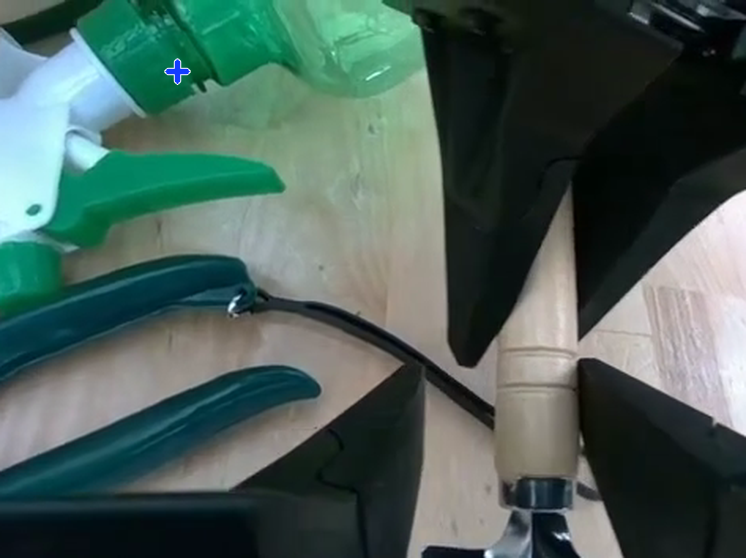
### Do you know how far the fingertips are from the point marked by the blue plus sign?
My estimate: 12.8 cm.

